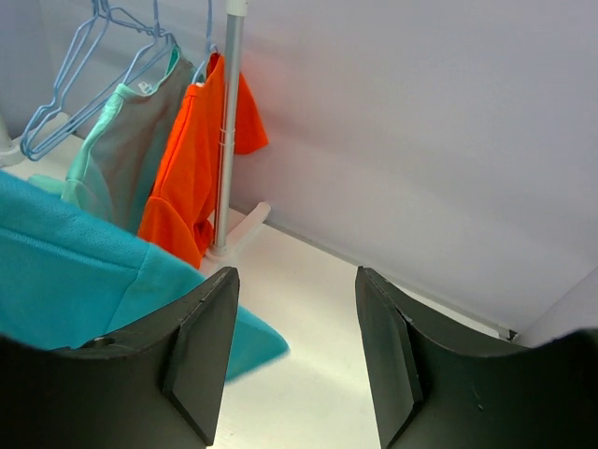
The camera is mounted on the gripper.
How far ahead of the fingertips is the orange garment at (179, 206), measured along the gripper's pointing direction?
8.5 in or so.

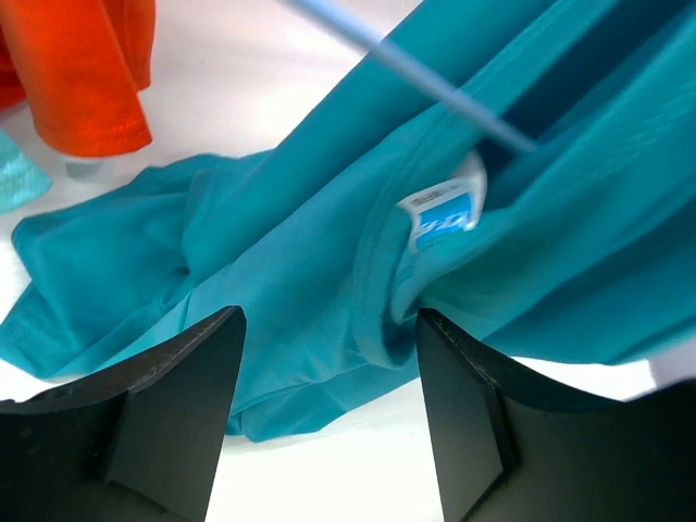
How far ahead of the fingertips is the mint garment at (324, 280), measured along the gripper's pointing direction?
0.3 in or so.

